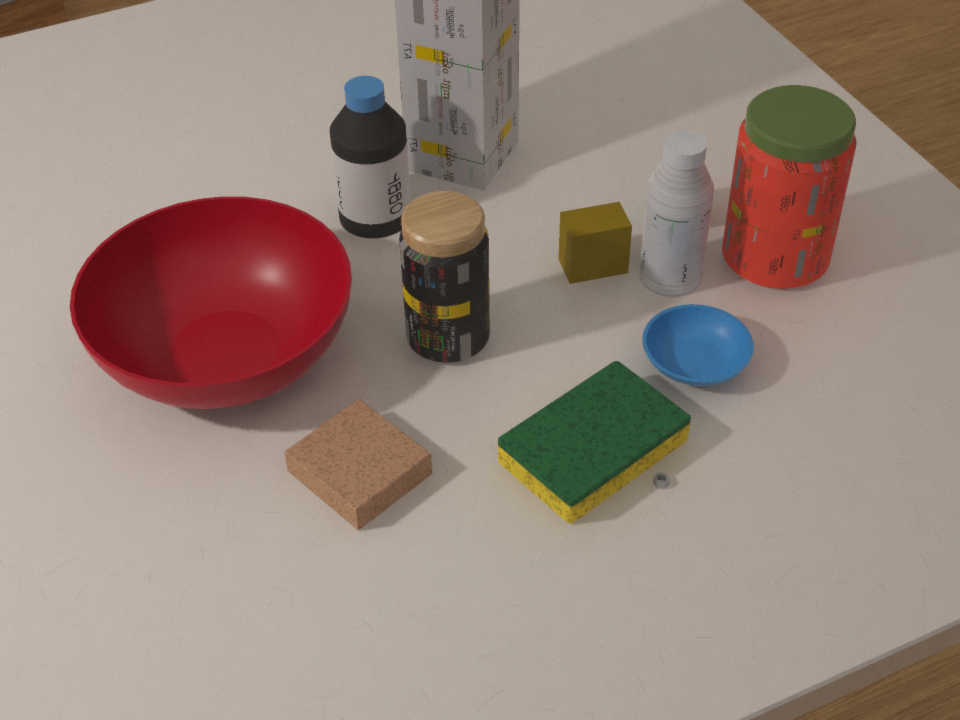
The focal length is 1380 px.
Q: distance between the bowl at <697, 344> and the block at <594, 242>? 11.1 cm.
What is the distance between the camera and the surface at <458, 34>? 104.9 cm.
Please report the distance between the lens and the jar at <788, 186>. 98.2 cm.
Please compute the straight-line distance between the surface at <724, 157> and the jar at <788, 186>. 19.9 cm.
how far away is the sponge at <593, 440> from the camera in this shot 92.1 cm.
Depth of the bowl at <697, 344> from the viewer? 101.2 cm.
